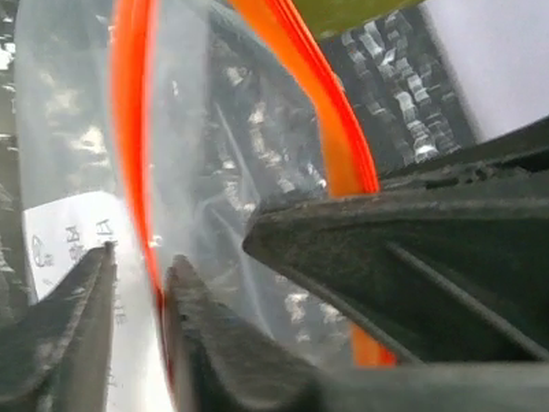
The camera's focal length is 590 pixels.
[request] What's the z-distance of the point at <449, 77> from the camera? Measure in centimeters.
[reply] 74.1 centimetres
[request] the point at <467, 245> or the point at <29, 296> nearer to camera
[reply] The point at <467, 245>
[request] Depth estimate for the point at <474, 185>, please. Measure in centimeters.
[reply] 15.1 centimetres
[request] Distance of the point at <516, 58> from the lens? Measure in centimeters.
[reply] 73.4 centimetres
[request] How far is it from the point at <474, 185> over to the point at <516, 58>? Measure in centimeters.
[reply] 64.5 centimetres
